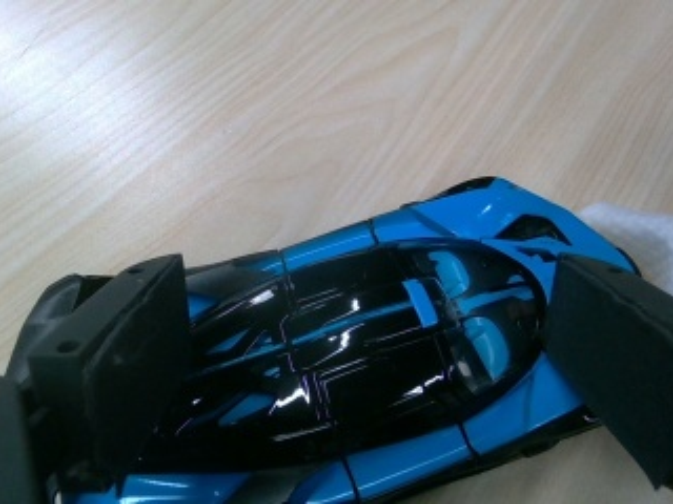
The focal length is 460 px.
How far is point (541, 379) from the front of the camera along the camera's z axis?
9.4 centimetres

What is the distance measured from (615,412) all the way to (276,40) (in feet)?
0.646

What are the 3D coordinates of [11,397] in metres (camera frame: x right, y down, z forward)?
(-0.042, 0.019, 0.058)

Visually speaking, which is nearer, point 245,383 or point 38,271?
point 245,383

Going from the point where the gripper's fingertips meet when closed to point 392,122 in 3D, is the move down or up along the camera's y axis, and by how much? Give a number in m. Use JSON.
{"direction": "up", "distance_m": 0.058}

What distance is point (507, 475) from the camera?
110mm

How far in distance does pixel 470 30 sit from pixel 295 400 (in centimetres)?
18.6

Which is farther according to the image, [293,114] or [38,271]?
[293,114]

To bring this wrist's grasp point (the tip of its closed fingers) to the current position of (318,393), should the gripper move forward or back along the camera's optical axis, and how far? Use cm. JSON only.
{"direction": "back", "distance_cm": 2.2}

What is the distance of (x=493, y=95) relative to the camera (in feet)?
0.600

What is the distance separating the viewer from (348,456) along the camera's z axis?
0.300 feet

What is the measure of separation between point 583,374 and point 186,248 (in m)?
0.118

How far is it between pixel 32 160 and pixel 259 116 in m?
0.091

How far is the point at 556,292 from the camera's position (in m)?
0.089

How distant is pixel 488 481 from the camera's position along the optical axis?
0.359ft

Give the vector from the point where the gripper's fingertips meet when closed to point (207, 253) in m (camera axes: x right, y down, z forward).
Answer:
(-0.049, -0.007, 0.035)

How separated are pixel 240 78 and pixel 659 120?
0.165 metres

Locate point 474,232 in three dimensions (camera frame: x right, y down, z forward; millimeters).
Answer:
(36, -5, 121)

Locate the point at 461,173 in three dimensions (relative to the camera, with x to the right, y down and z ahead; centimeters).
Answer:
(4.4, -2.8, 16.2)

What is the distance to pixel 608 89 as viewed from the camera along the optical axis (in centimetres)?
18.2

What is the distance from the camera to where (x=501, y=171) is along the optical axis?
0.161m

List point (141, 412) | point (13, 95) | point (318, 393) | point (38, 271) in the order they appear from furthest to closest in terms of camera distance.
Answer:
point (13, 95), point (38, 271), point (318, 393), point (141, 412)

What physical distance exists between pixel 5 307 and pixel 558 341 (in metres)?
0.157

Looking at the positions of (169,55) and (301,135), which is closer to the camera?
(301,135)

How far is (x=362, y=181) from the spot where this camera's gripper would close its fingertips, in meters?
0.058

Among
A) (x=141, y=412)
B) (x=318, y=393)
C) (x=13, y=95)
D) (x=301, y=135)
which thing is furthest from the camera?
(x=13, y=95)

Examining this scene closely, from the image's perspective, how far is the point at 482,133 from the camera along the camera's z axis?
17.2 centimetres
